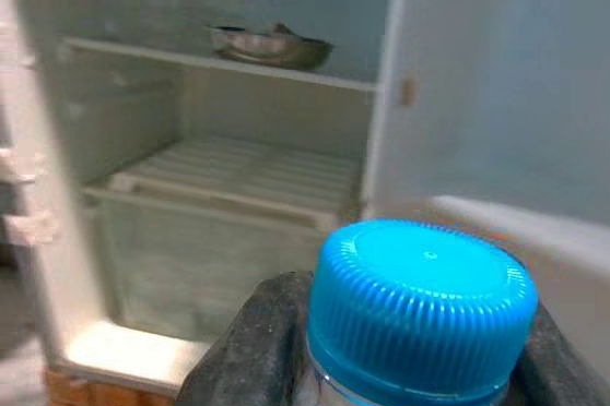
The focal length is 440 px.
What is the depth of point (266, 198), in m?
0.548
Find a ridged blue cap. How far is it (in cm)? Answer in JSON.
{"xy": [421, 313], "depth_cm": 5.6}
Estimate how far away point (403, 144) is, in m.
0.251
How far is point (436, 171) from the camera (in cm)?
25.4
